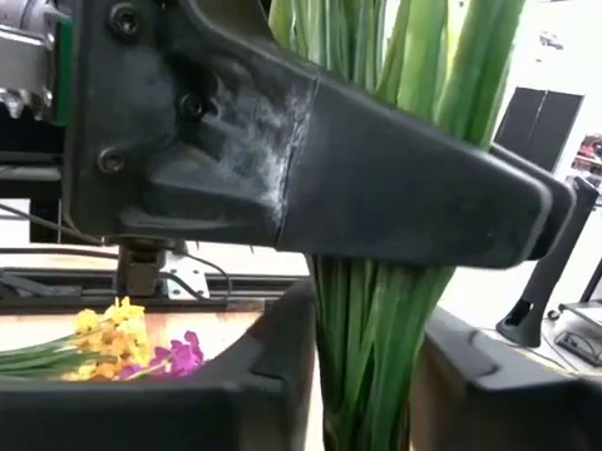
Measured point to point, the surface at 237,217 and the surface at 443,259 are 3.6 cm apart.
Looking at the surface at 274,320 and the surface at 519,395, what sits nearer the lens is the surface at 519,395.
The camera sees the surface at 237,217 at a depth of 7.1 cm.
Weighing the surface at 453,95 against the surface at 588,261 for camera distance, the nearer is the surface at 453,95.
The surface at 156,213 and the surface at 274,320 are 3.1 cm apart.
